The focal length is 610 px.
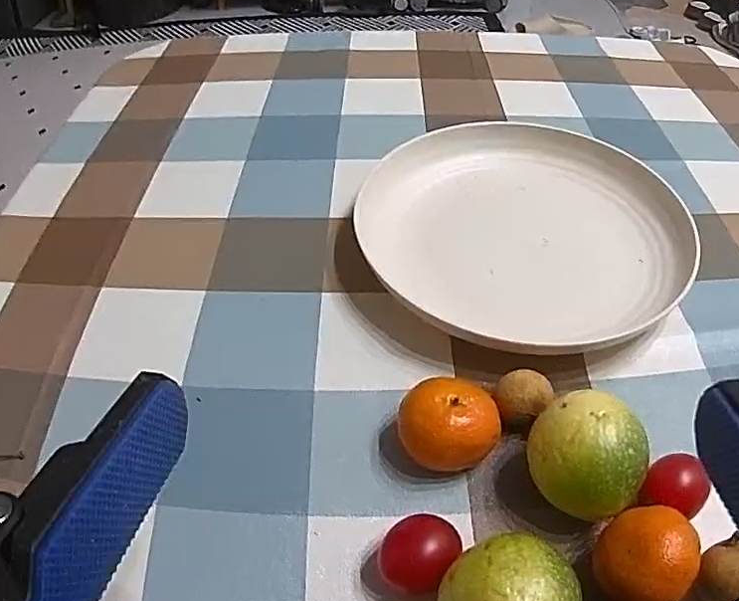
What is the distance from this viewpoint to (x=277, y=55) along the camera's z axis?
539 mm

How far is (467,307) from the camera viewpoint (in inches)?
12.24

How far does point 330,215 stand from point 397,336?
10.4cm

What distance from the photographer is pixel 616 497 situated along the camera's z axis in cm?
20.5

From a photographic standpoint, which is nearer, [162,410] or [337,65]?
[162,410]

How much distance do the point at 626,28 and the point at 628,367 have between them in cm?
175.8

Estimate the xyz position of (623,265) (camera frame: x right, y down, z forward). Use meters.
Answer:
(0.145, -0.018, 0.329)

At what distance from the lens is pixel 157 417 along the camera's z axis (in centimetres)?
10.5

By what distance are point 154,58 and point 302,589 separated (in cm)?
50.9

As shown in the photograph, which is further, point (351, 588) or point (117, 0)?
point (117, 0)

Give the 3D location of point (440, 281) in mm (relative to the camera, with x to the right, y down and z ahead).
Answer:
(37, -10, 325)

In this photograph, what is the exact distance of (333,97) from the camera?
1.567 ft

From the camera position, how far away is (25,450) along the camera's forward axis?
25.4cm

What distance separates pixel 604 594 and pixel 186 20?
1954mm

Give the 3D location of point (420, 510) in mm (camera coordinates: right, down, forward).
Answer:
(19, 87, 240)

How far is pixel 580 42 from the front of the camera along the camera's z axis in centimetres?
56.3

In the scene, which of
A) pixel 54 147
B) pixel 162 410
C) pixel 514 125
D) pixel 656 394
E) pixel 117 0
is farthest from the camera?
pixel 117 0

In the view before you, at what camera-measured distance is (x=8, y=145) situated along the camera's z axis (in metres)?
1.274

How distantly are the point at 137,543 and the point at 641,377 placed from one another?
0.793 feet

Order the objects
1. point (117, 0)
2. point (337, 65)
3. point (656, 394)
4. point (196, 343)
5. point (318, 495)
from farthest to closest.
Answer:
1. point (117, 0)
2. point (337, 65)
3. point (196, 343)
4. point (656, 394)
5. point (318, 495)

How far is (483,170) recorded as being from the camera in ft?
1.271

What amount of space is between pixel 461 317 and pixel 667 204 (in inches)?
6.01

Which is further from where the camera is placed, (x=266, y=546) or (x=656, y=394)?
(x=656, y=394)
